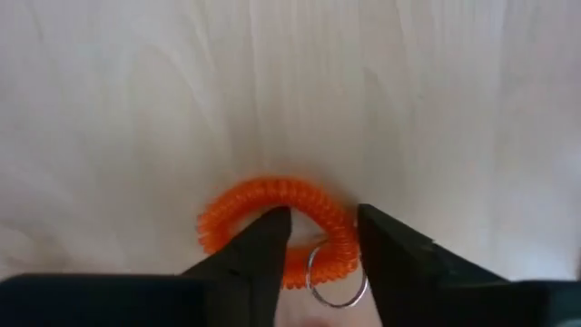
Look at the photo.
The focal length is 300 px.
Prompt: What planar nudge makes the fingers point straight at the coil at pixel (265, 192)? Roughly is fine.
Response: Left: 2 centimeters / up: 2 centimeters

